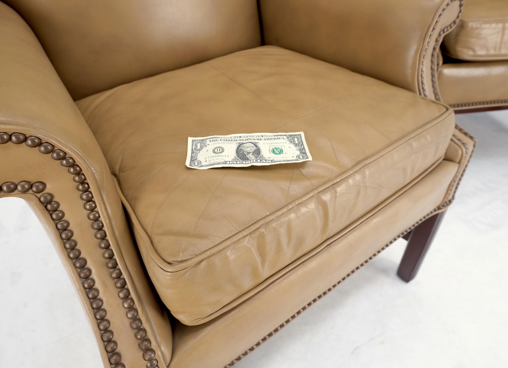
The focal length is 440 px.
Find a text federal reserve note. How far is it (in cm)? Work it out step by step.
Pixel: (246, 150)
Endpoints: (187, 153), (307, 147)
Size in pixels = sqrt((307 - 187)**2 + (153 - 147)**2) = 120 px
Physical size ~ 15.1 cm
Distance = focal length * physical size / size in pixels = 440 * 15.1 / 120 = 55.4 cm
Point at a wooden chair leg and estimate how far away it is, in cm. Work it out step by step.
Pixel: (418, 246)
Endpoints: (402, 278), (443, 211)
Size in pixels = sqrt((443 - 402)**2 + (278 - 211)**2) = 79 px
Physical size ~ 14.2 cm
Distance = focal length * physical size / size in pixels = 440 * 14.2 / 79 = 79.1 cm
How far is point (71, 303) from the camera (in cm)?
81.5
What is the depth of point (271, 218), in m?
0.495
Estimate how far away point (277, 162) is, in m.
0.534
